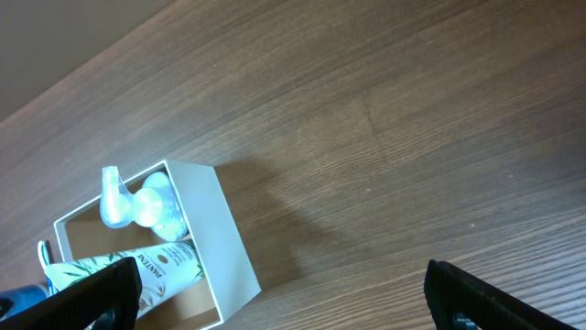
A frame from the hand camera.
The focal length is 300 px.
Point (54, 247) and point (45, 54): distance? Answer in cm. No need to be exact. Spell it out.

Thirty-two centimetres

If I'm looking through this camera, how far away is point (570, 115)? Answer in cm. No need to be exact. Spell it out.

Thirty-one centimetres

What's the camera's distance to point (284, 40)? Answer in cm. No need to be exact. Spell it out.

Forty-two centimetres

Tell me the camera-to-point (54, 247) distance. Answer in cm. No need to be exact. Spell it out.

Fifty centimetres

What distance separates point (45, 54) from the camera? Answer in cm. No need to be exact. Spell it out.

Forty-eight centimetres

